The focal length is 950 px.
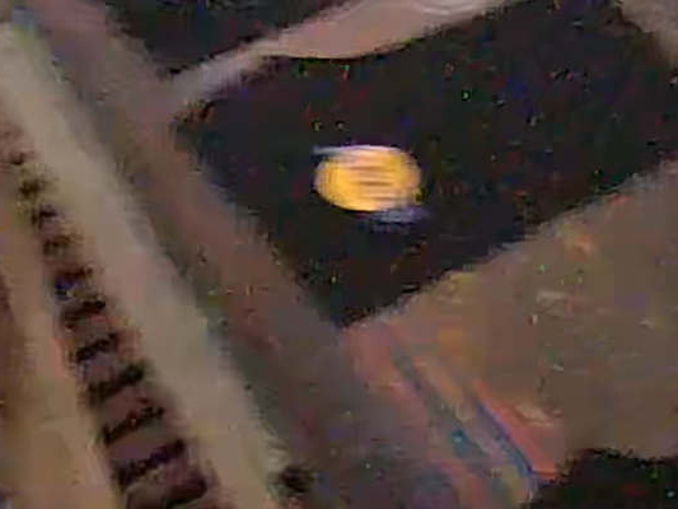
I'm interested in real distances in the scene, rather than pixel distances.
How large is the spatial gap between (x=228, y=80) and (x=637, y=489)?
0.430m

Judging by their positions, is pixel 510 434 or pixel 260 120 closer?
pixel 510 434

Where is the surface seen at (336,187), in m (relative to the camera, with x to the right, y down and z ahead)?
(-0.002, -0.047, 0.681)

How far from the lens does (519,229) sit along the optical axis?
25.23 inches

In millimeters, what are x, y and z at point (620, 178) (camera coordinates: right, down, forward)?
(194, -52, 657)

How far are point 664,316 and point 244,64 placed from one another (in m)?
0.383

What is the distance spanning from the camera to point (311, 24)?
80.1 centimetres

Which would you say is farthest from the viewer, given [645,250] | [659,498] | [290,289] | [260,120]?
[260,120]

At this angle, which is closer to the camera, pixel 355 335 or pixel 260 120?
pixel 355 335

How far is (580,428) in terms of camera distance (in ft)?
1.834

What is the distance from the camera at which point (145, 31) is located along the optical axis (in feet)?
2.642

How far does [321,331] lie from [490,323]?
11.3 centimetres

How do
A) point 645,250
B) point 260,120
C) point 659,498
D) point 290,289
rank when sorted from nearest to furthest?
1. point 659,498
2. point 645,250
3. point 290,289
4. point 260,120

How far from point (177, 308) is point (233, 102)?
0.595 ft

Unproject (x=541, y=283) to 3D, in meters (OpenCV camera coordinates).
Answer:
(0.130, 0.019, 0.610)

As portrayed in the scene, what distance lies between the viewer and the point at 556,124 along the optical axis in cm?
69.2

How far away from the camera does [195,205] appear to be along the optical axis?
690 millimetres

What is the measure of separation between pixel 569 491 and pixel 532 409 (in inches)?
2.11

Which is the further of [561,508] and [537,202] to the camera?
[537,202]

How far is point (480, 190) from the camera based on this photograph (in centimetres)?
66.7

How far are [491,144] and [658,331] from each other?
0.643 ft

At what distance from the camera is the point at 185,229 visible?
680 mm

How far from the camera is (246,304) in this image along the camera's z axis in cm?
64.7
